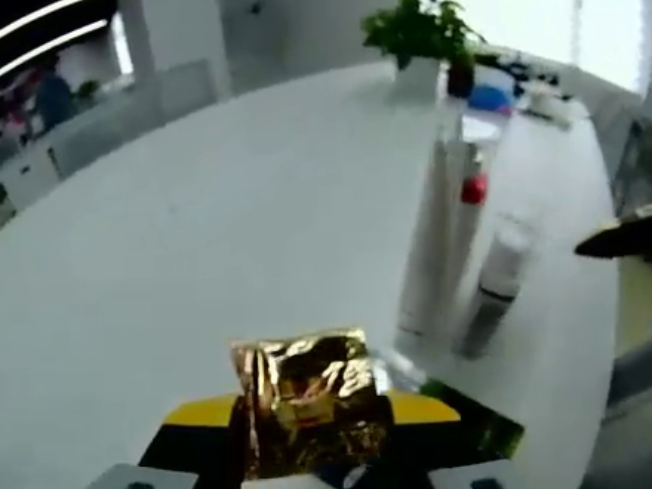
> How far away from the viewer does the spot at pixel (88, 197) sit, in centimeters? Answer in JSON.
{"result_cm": 53.9}
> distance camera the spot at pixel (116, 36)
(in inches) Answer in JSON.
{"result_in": 131.4}
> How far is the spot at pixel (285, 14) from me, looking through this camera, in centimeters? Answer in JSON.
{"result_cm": 226.5}
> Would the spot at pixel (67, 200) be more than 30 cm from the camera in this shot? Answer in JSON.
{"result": true}
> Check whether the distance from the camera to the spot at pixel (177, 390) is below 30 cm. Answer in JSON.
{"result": true}
